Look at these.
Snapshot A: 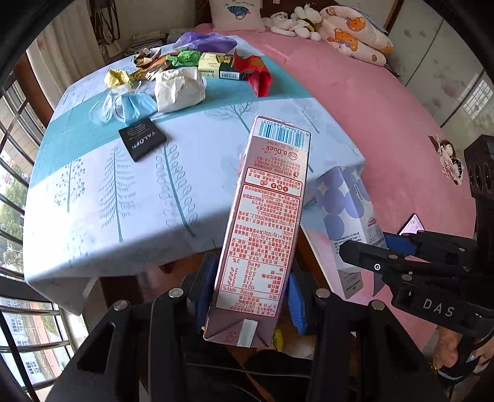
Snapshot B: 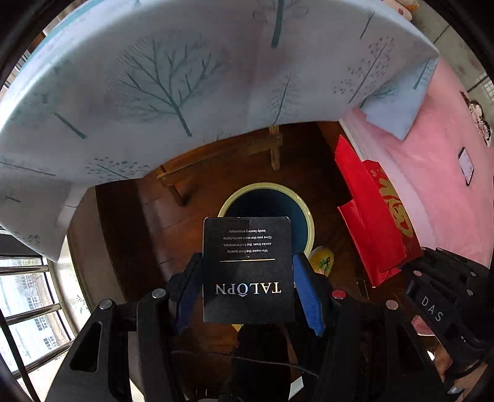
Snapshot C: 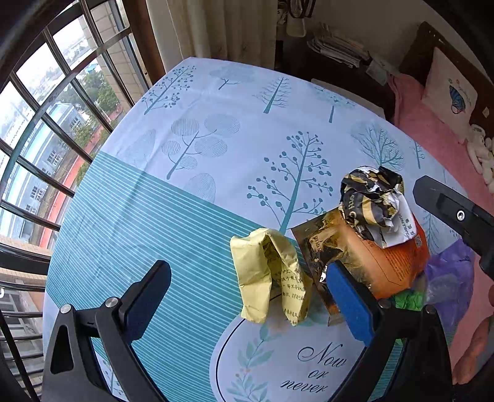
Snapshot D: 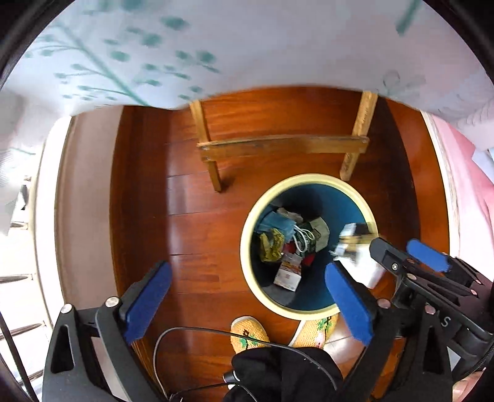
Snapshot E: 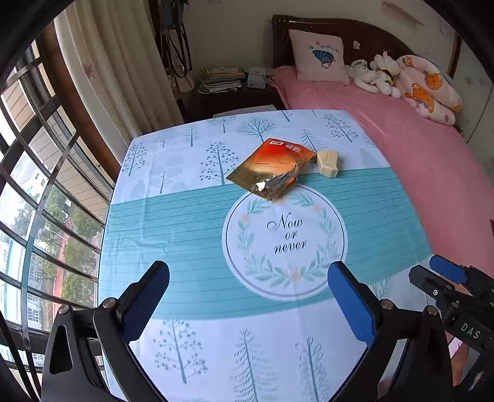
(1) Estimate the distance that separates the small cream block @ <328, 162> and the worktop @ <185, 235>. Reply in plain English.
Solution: Best guess: 0.29 m.
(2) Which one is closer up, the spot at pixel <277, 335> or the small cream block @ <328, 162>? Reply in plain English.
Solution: The spot at pixel <277, 335> is nearer the lens.
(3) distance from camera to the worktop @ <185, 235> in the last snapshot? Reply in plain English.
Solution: It's roughly 0.30 m from the lens.
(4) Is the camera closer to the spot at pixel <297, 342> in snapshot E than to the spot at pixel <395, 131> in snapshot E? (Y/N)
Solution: Y
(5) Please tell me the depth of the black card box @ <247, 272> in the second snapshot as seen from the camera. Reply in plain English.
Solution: Depth: 0.11 m.
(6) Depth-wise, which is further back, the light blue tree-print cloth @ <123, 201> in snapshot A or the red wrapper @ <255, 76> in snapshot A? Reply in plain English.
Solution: The red wrapper is the more distant one.
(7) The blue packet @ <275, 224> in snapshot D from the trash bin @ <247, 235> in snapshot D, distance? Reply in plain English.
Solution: approx 0.15 m
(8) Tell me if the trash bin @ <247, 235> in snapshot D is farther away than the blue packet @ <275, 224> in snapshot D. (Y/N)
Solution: N
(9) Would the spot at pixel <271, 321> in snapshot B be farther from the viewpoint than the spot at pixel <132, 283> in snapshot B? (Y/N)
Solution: N
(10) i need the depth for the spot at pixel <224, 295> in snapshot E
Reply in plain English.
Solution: Somewhere near 0.25 m.
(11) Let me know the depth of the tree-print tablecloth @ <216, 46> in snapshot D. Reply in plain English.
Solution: Roughly 0.05 m.
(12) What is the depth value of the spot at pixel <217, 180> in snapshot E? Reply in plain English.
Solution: The spot at pixel <217, 180> in snapshot E sits about 0.36 m away.
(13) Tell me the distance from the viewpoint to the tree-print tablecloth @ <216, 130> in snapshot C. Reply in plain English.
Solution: Roughly 0.21 m.
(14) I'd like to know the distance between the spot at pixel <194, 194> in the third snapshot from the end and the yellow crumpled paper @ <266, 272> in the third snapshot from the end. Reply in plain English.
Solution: About 0.10 m.
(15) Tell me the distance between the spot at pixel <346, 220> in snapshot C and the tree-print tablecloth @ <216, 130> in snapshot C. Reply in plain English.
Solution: My estimate is 0.17 m.
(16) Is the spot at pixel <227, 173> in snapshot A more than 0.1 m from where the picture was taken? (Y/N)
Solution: Y
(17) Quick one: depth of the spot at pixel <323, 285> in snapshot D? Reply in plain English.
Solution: Depth: 0.34 m.
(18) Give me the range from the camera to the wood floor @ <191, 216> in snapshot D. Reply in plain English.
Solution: 0.54 m or so.
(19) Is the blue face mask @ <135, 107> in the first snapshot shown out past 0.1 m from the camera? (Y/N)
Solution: Y
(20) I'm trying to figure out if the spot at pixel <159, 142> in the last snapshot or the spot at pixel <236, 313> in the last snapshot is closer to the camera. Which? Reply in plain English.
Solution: Going with the spot at pixel <236, 313> in the last snapshot.
